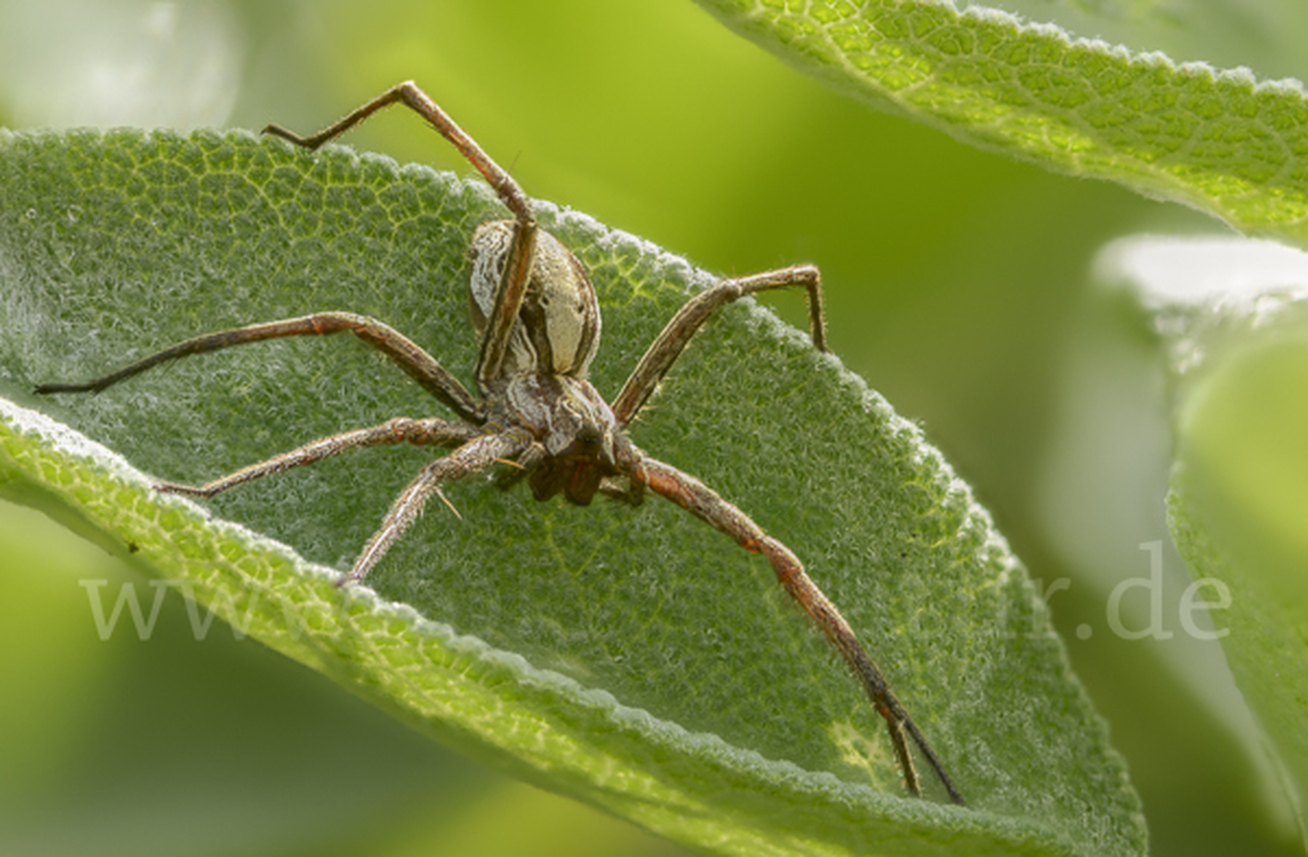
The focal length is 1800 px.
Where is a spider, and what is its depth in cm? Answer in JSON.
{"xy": [539, 402], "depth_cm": 8.9}
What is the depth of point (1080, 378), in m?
0.080
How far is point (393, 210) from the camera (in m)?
0.071
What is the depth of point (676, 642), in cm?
6.3
